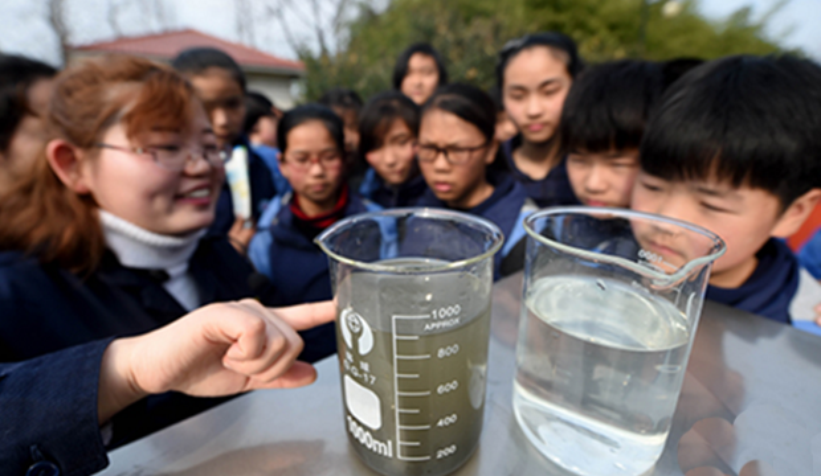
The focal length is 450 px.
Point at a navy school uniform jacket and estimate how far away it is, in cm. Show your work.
Pixel: (298, 266)
Opposite edges: (286, 195), (315, 360)
Size in pixels = √((315 - 286)² + (360 - 195)²) = 168 px
Physical size ≈ 37.1 cm
Distance from the camera = focal length · physical size / size in pixels = 450 · 37.1 / 168 = 99.4 cm
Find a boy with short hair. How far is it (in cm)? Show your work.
Pixel: (608, 128)
Opposite edges: (589, 205), (625, 60)
Size in pixels = √((625 - 589)² + (205 - 60)²) = 149 px
Physical size ≈ 24.4 cm
Distance from the camera = focal length · physical size / size in pixels = 450 · 24.4 / 149 = 73.7 cm
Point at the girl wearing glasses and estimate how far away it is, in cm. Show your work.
Pixel: (305, 216)
Opposite edges: (302, 358), (313, 105)
Size in pixels = √((313 - 302)² + (358 - 105)²) = 253 px
Physical size ≈ 58.8 cm
Distance from the camera = focal length · physical size / size in pixels = 450 · 58.8 / 253 = 104.6 cm
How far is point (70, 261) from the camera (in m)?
0.605
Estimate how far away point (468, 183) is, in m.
0.948
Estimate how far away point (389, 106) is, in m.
1.168
